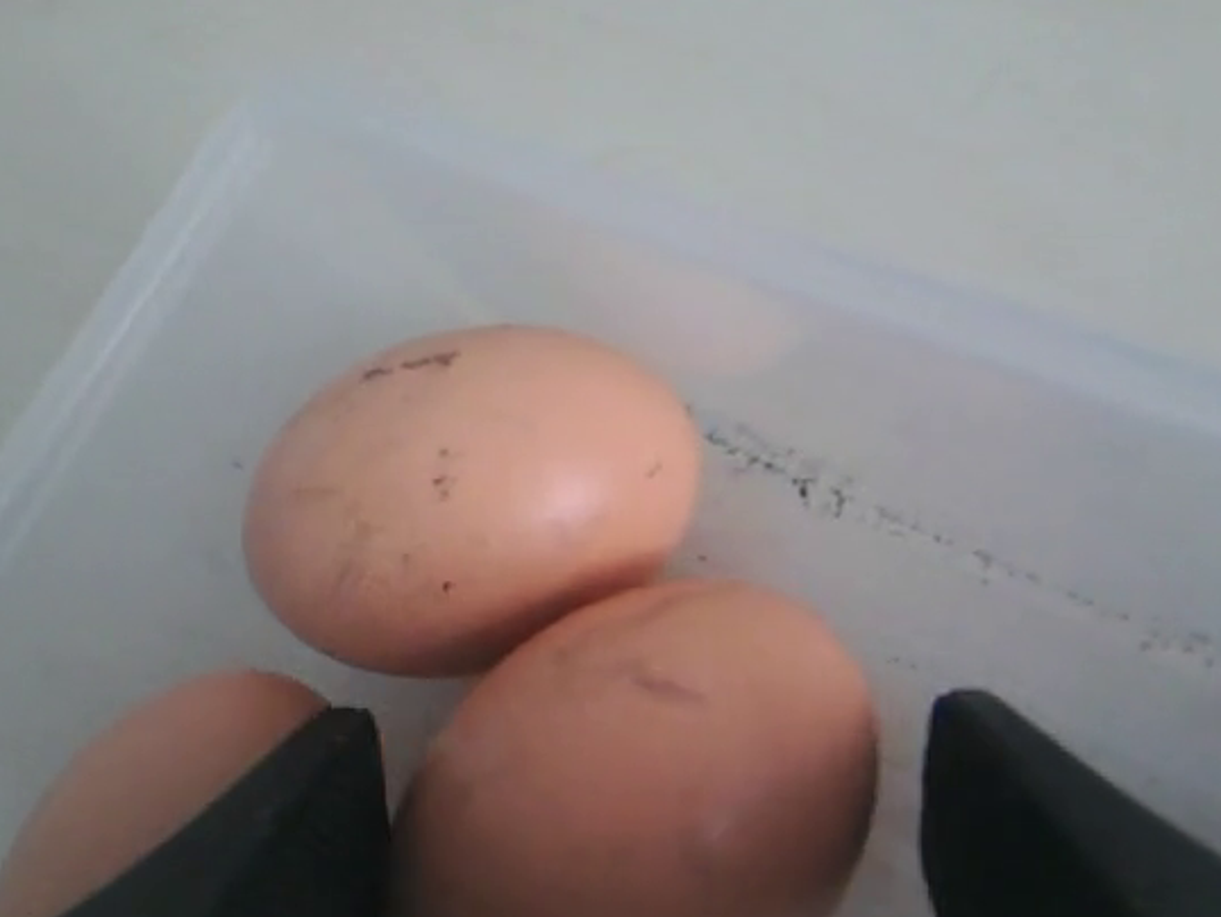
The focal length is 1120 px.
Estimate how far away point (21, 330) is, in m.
0.222
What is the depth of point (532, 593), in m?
0.120
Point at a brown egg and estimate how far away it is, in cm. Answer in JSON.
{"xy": [632, 827], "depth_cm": 9.8}
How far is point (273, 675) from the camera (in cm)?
13.3
